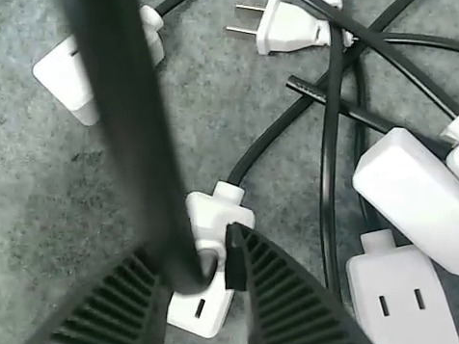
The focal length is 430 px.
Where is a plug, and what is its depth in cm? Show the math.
Pixel: (398, 177)
Edges: (407, 236), (458, 181)
Apparent size = sqrt((458 - 407)^2 + (236 - 181)^2) = 75 px
Physical size: about 2.6 cm
Depth = focal length * physical size / apparent size = 430 * 2.6 / 75 = 14.9 cm
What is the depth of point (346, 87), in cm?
18.3
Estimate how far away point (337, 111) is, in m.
0.16
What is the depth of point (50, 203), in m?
0.19
